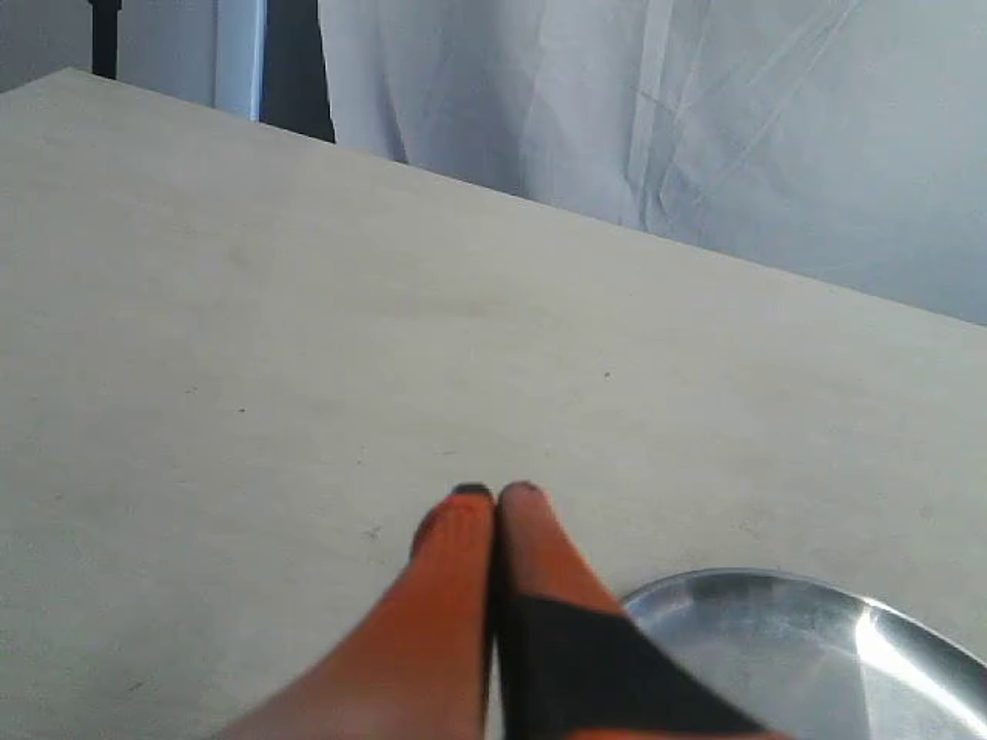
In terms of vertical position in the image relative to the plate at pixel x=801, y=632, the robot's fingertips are further up.
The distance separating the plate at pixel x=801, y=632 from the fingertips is 258 millimeters.
